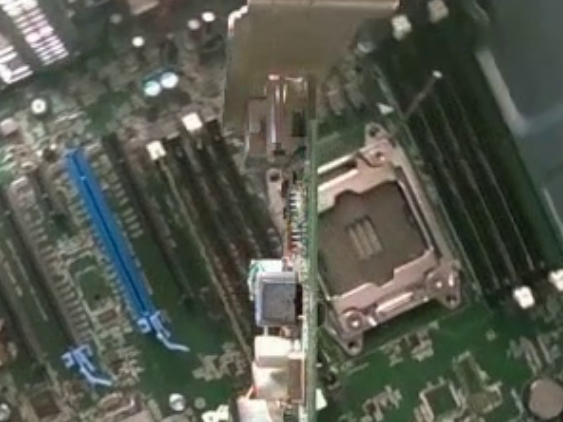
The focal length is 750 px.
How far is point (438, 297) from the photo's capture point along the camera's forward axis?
38.5 cm

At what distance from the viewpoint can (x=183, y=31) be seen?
15.26 inches

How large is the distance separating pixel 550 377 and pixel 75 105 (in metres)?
0.281

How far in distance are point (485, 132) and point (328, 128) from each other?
0.081 metres

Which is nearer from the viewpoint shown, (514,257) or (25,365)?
(25,365)

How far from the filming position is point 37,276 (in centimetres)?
36.4

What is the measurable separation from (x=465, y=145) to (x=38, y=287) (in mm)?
227

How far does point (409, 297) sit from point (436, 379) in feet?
0.148

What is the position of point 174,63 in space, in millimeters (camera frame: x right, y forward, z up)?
(-54, 379, 72)

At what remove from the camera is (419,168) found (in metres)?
0.394

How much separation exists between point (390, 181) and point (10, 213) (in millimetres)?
191

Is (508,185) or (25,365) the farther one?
(508,185)

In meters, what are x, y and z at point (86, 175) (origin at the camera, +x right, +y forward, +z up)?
(-0.096, 0.369, 0.017)

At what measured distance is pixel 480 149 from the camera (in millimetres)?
397

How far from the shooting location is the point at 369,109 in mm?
395

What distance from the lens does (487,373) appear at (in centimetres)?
38.6

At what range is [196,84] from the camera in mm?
389

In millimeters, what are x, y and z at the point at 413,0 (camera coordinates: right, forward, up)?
(66, 400, 105)

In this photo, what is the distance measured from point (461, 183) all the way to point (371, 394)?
0.385ft

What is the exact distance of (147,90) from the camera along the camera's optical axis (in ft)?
1.241
